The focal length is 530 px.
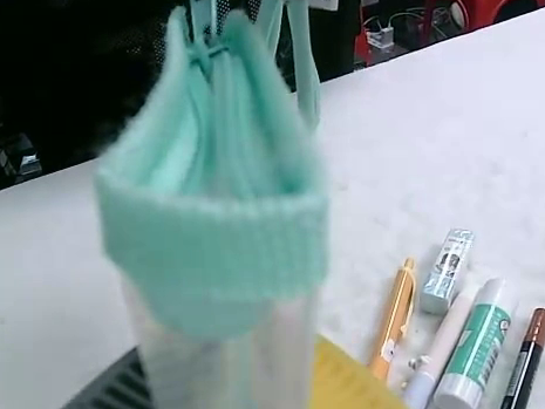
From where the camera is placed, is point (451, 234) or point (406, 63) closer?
point (451, 234)

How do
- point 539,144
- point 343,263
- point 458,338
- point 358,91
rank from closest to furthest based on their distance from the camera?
point 458,338, point 343,263, point 539,144, point 358,91

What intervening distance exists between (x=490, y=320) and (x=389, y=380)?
0.202 feet

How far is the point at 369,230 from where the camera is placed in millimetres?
366

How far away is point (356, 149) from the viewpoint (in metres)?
0.442

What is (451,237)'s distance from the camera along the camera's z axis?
33.5 centimetres

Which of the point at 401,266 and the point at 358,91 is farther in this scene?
the point at 358,91

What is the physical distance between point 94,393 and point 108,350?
0.205 meters

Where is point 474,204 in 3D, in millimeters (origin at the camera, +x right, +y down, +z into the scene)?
(140, 0, 373)

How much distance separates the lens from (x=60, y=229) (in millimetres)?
412

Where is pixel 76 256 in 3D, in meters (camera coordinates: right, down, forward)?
(-0.144, 0.038, 0.386)

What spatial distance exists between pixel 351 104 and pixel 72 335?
31.4 centimetres

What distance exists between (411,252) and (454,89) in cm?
21.4

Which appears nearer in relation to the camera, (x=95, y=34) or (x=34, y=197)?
(x=34, y=197)

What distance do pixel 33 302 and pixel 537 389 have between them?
0.308 m

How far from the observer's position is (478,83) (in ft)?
1.626

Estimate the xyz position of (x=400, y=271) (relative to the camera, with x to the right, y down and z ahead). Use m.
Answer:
(0.079, 0.041, 0.327)

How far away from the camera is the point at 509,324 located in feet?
0.932

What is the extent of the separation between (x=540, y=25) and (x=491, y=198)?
295mm

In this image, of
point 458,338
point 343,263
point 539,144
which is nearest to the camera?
point 458,338

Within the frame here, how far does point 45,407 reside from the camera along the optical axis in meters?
0.292

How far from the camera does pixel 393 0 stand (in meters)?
2.334

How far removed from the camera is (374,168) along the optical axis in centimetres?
42.0
